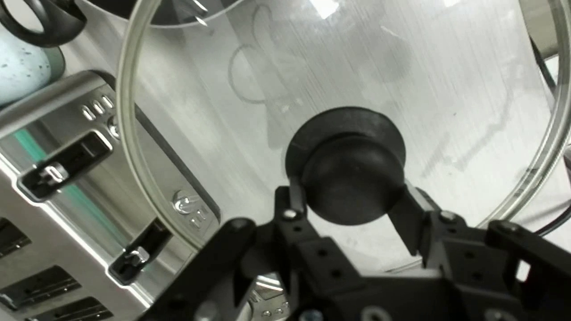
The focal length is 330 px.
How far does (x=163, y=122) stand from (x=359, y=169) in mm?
357

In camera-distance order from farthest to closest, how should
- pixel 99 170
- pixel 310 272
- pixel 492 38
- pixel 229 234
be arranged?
pixel 99 170 → pixel 492 38 → pixel 229 234 → pixel 310 272

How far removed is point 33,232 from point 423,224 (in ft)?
1.24

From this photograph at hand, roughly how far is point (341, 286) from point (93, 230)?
1.129 ft

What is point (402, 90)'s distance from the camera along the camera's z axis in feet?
1.16

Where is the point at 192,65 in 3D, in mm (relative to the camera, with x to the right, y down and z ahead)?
(-110, -113, 384)

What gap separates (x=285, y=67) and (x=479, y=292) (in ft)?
1.04

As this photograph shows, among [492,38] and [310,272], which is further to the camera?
[492,38]

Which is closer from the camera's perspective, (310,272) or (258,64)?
(310,272)

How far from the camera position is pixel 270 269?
0.12 meters

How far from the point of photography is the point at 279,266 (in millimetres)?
120

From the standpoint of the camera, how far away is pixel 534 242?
0.11 metres

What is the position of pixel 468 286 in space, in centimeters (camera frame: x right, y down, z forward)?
(4.7, 3.2, 8.4)

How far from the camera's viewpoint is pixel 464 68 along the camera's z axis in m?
0.33

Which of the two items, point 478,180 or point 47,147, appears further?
point 478,180

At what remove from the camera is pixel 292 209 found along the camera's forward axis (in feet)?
0.43

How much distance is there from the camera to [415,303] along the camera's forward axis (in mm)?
87

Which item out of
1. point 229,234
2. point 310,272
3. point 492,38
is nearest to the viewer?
point 310,272

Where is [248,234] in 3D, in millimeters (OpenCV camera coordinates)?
(-13, 25, 113)

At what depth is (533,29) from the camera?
0.30m

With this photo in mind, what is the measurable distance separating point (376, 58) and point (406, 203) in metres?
0.23

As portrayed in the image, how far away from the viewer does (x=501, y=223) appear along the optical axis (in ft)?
0.40

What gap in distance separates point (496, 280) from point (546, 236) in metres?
0.42
